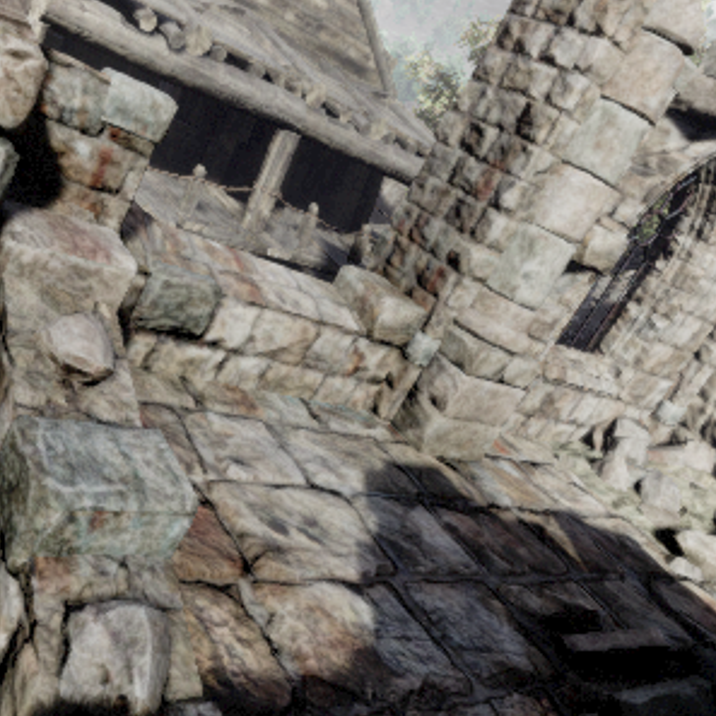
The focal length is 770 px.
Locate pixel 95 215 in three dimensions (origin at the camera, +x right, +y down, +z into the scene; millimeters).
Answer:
(-1795, -965, 5081)

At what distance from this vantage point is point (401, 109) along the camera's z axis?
16834 millimetres

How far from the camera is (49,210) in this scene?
4692mm

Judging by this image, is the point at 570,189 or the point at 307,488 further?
the point at 570,189

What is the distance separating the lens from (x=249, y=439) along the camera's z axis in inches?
240

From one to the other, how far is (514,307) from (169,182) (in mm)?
8078

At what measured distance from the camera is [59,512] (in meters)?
3.03

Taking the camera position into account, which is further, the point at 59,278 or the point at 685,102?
the point at 685,102

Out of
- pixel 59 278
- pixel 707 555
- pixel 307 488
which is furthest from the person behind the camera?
pixel 707 555

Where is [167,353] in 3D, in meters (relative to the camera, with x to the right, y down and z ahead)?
(-1.61, -0.04, 6.32)

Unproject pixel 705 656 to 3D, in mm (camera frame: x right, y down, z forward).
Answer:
(2467, 2155, 5820)

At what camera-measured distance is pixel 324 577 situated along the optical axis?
4912 mm

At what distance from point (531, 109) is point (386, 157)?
24.8 feet

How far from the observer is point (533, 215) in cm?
739

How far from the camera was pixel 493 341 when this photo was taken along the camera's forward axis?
297 inches

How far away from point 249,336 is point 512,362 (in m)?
2.66

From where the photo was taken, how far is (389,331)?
7539 millimetres

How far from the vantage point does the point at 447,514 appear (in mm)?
6733

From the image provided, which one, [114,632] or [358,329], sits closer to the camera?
[114,632]

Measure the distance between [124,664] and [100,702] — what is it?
161mm

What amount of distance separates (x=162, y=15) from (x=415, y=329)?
21.8ft

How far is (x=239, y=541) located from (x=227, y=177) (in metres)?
11.6

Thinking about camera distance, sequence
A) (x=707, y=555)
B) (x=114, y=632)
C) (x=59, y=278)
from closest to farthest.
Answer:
(x=114, y=632)
(x=59, y=278)
(x=707, y=555)
